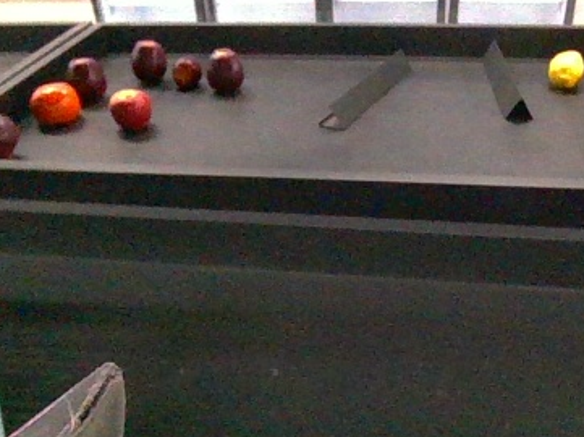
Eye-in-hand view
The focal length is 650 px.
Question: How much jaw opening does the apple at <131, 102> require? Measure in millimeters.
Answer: approximately 67mm

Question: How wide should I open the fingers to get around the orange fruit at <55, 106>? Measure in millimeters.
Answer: approximately 83mm

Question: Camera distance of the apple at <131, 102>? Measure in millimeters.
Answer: approximately 1082mm

